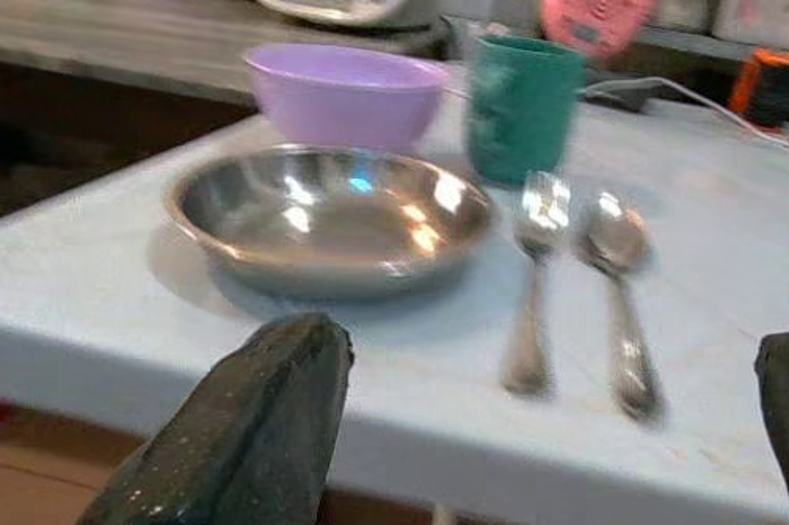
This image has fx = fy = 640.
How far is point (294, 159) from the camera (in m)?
0.364
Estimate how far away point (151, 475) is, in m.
0.061
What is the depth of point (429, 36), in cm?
104.9
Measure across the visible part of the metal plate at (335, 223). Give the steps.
Actual span ≈ 14.0 cm
Edges: (168, 208), (484, 238)
Span in pixels = sqrt((484 - 168)^2 + (238 - 208)^2) = 317 px
